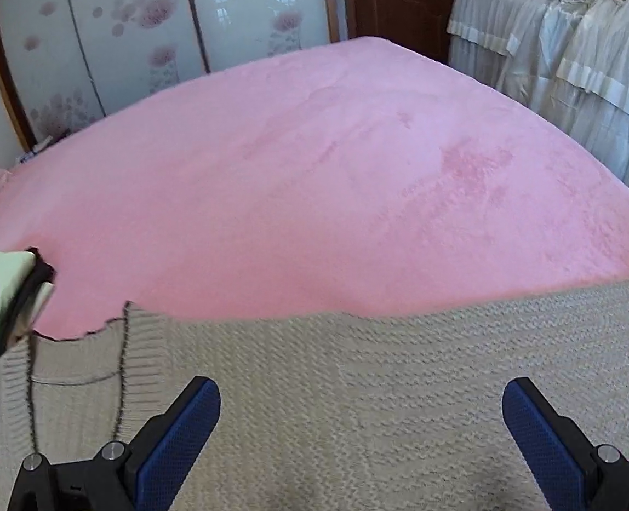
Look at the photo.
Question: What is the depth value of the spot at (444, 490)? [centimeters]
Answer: 13.8

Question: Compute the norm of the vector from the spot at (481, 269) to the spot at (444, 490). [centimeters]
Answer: 17.5

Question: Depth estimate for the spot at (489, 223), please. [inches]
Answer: 11.2

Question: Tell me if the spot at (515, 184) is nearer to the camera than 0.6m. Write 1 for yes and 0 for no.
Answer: 1

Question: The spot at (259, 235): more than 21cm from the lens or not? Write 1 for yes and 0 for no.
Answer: 1

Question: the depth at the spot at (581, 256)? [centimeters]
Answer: 23.5

